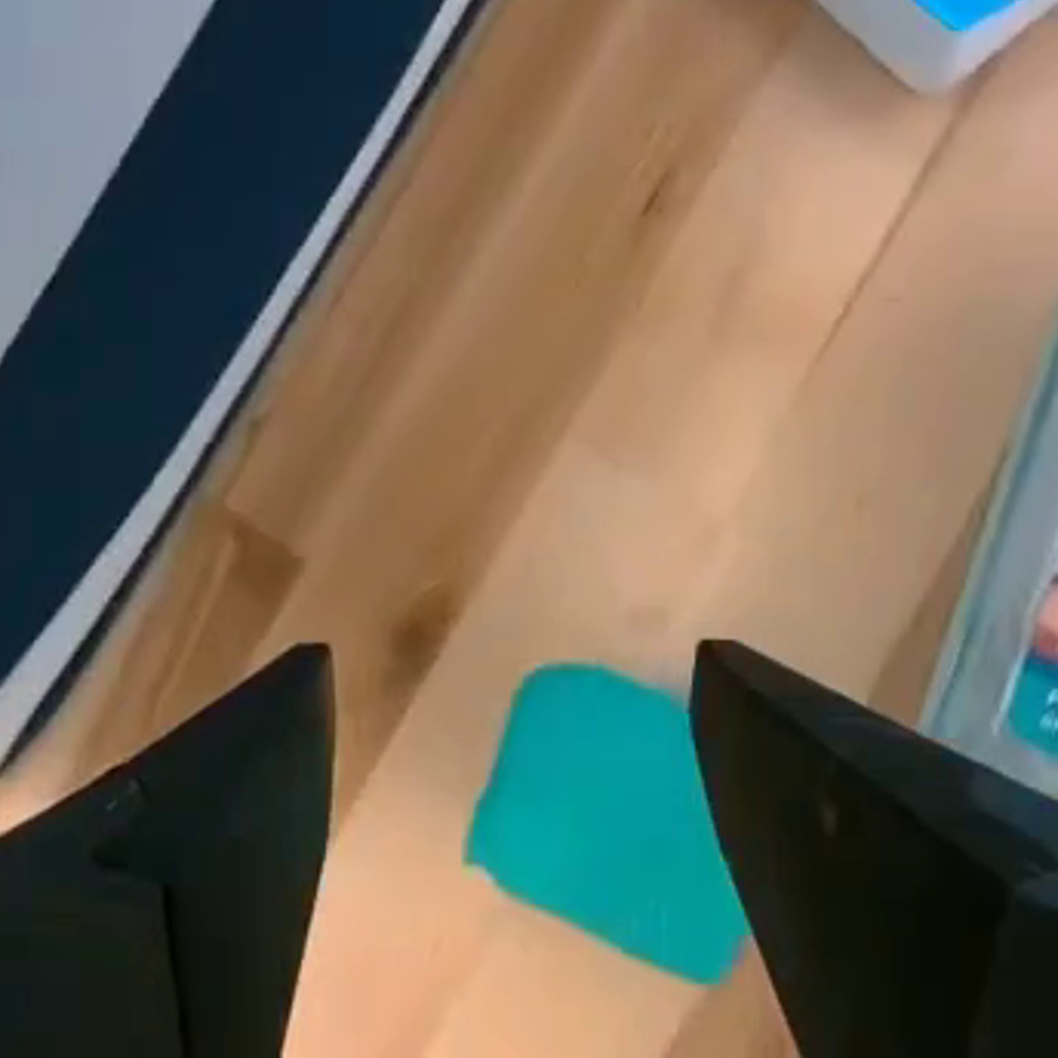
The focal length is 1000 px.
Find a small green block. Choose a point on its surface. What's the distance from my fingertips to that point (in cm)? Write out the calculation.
Where the fingertips would meet: at (524, 687), depth ≈ 11.0 cm
Small green block: at (604, 819), depth ≈ 18.5 cm
Forward = object depth - fingertip depth = 18.5 - 11.0 = 7.5 cm
Right of the fingertips ≈ 2.2 cm
Down from the fingertips ≈ 3.8 cm
Straight-line distance = √(forward² + right² + down²) = √(7.5² + 2.2² + 3.8²) = 8.7 cm
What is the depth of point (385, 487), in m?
0.257
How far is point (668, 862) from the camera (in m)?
0.181
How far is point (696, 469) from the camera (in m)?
0.232
